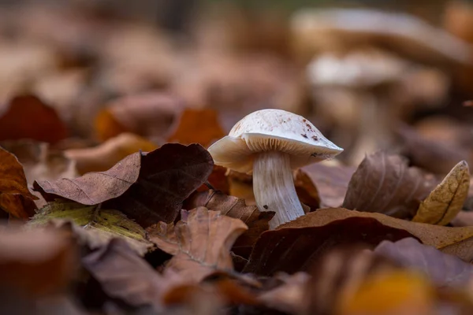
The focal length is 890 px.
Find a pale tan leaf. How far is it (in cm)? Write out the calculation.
Location: (199, 242)
Edge pixels: (158, 246), (247, 228)
Size in the image = √((247 - 158)² + (246 - 228)²) = 91 px
True size ≈ 3.0 cm
Distance = focal length × true size / size in the image = 890 × 3.0 / 91 = 29.3 cm
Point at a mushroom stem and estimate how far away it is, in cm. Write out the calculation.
Location: (276, 187)
Edge pixels: (266, 152), (285, 222)
Size in the image = √((285 - 266)² + (222 - 152)²) = 73 px
True size ≈ 2.8 cm
Distance = focal length × true size / size in the image = 890 × 2.8 / 73 = 34.1 cm
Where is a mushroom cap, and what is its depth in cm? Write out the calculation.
Location: (273, 139)
Edge pixels: (208, 149), (342, 149)
Size in the image = 342 - 208 = 134 px
True size ≈ 4.8 cm
Distance = focal length × true size / size in the image = 890 × 4.8 / 134 = 31.9 cm
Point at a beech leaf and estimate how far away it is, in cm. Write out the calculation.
Location: (140, 183)
Edge pixels: (46, 198), (211, 170)
Size in the image = √((211 - 46)² + (198 - 170)²) = 167 px
True size ≈ 6.2 cm
Distance = focal length × true size / size in the image = 890 × 6.2 / 167 = 33.0 cm
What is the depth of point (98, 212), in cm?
32.2
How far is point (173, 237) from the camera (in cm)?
30.5
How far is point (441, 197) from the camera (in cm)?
34.6
